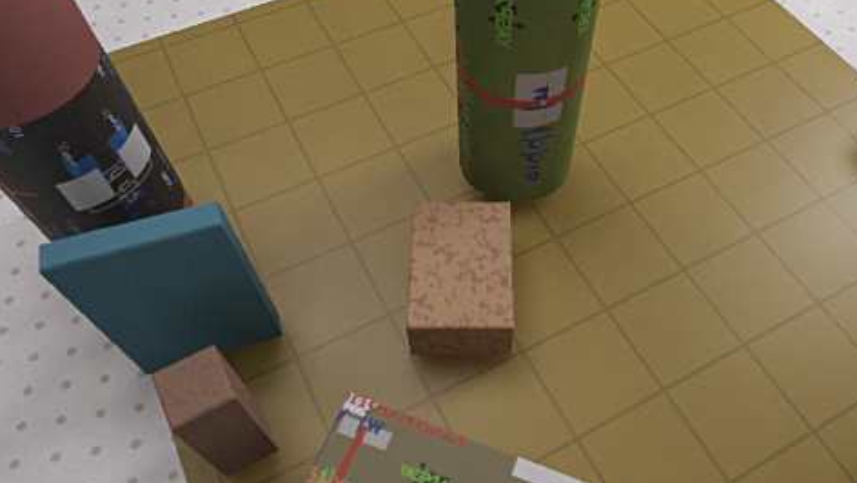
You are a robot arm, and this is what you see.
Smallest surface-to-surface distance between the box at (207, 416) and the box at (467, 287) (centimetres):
6.0
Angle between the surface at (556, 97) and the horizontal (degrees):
90
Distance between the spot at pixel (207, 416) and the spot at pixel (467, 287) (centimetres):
10.3
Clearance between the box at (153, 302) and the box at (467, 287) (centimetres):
5.3
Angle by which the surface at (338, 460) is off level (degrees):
0
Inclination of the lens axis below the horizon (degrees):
57
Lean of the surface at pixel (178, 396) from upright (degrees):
90
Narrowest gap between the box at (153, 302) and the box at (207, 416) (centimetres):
2.6
